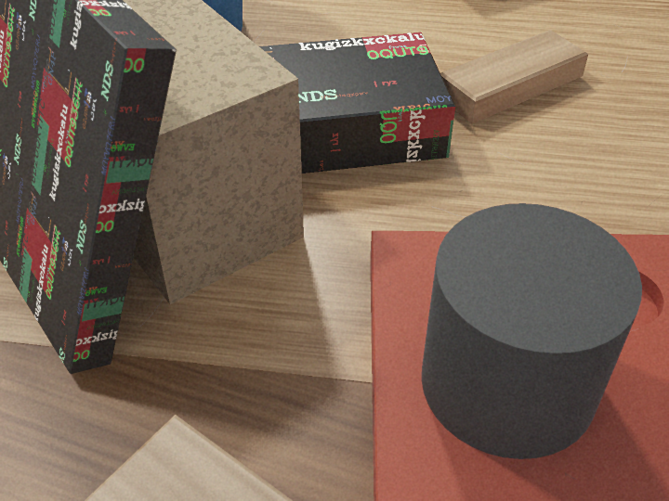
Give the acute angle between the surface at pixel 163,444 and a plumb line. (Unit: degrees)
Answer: 90°.
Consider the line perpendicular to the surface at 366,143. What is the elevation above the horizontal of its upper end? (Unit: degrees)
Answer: 0°.
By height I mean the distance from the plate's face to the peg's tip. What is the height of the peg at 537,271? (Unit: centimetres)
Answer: 4.9 cm.
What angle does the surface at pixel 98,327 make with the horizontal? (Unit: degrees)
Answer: 90°.
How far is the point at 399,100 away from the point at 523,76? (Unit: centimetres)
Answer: 7.1 cm.
